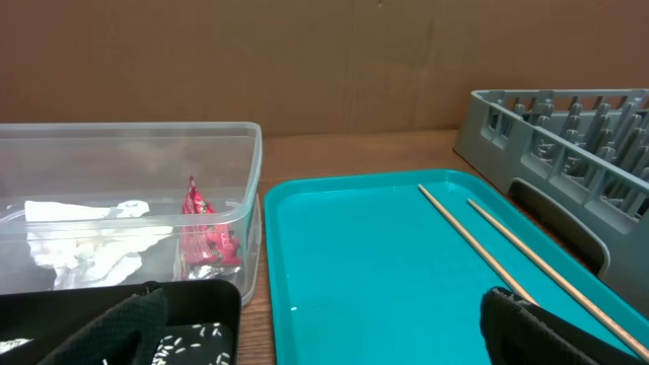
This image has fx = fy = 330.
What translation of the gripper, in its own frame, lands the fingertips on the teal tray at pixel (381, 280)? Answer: 5.4 cm to the right, then 15.0 cm down, then 17.3 cm forward
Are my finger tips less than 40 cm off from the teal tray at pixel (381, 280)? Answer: Yes
